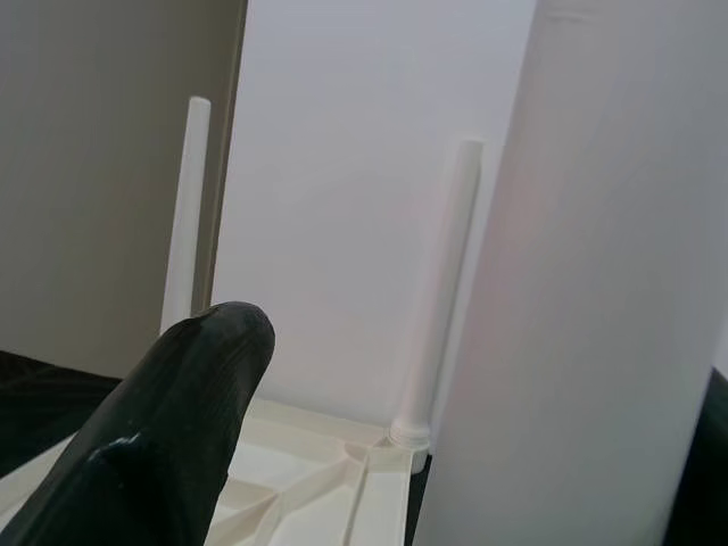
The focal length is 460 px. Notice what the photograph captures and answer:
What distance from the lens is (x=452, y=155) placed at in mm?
525

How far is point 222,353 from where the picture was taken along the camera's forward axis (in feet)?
0.25

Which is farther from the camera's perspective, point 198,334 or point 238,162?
point 238,162

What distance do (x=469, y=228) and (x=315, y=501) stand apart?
1.087 feet

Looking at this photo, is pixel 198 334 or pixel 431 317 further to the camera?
pixel 431 317

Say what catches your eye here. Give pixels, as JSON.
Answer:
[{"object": "leg", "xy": [593, 283]}]

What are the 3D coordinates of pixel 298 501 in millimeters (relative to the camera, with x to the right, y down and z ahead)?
(-65, 232, 456)

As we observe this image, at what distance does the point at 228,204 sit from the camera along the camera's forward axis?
624 millimetres

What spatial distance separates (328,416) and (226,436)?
566 millimetres

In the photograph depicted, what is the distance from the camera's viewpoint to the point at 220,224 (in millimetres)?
630

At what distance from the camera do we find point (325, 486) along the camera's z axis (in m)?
0.48

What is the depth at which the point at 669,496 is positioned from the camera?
6.1 cm

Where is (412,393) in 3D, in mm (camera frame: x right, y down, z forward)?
(59, 155, 567)

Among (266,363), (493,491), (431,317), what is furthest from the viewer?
(431,317)

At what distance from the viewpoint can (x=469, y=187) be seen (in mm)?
512

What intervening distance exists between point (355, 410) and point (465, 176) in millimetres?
324

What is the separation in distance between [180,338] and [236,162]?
0.58 metres

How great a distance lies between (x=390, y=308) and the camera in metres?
0.57
